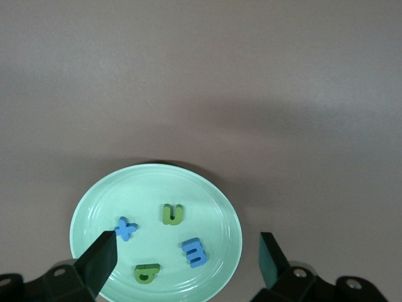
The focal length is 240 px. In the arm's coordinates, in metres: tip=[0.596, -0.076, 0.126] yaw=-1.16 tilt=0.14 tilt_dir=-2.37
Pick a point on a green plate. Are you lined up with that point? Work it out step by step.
Green plate: at (219, 208)
Going straight down, the gripper lands at: (188, 184)
Gap right in the picture ≈ 0.036 m
Gap up in the picture ≈ -0.031 m
Picture right, in the arm's axes = (cos(yaw), sin(yaw)) = (cos(-1.16), sin(-1.16)) = (0.399, -0.917)
Picture up, in the arm's axes = (-sin(yaw), cos(yaw)) = (0.917, 0.399)
Move = gap right · picture right + gap up · picture up = 0.036 · (0.399, -0.917) + (-0.031) · (0.917, 0.399) = (-0.014, -0.045) m
Goal = tip + move = (0.596, -0.076) + (-0.014, -0.045) = (0.582, -0.121) m
Length of the move = √((-0.014)² + (-0.045)²) = 0.047 m
Lined up (within 0.02 m)? 0.047 ≥ 0.02, so no
